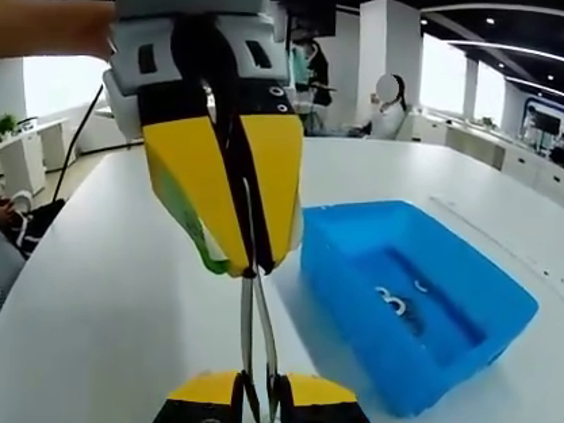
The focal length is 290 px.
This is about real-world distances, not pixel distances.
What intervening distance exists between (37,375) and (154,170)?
17.1 centimetres

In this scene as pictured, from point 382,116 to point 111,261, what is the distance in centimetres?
208.7

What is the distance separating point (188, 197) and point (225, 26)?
9.8 cm

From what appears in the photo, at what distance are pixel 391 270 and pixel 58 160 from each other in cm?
415.2

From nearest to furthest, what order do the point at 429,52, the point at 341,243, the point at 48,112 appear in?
the point at 341,243, the point at 48,112, the point at 429,52

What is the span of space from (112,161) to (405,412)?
0.68 meters

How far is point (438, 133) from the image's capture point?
260.3 centimetres

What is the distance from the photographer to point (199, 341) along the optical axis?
0.539 feet

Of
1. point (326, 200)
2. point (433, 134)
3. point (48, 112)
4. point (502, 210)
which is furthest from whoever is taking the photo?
point (48, 112)

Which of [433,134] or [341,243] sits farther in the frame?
[433,134]

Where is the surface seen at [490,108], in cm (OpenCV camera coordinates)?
(415.0, -217.8, 431.5)

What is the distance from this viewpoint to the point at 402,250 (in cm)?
26.3

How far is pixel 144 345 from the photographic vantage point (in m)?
0.15

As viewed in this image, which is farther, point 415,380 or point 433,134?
point 433,134

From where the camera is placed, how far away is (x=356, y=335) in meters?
0.16

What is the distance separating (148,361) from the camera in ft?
0.47

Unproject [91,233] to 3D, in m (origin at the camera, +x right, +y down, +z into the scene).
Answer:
(-0.222, 0.020, 0.279)

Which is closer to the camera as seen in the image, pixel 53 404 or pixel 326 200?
pixel 53 404

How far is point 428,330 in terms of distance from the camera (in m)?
0.18

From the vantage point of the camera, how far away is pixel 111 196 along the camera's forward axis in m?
0.38

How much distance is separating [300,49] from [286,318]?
189.6 centimetres

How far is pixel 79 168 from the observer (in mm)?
3010

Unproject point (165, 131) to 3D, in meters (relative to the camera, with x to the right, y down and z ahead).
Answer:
(-0.034, -0.024, 0.077)
